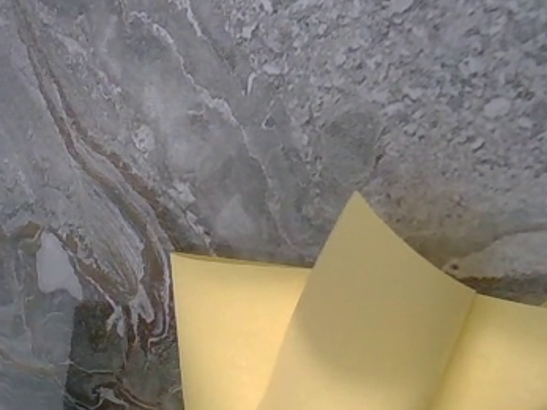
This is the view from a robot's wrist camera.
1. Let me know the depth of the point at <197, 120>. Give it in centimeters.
12.0 centimeters
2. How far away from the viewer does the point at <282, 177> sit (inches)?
4.3 inches
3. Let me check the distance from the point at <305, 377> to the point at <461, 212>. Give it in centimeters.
3.9 centimeters
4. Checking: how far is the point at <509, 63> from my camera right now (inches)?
3.3 inches
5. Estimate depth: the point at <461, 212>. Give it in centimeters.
9.0 centimeters
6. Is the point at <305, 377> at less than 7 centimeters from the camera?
no
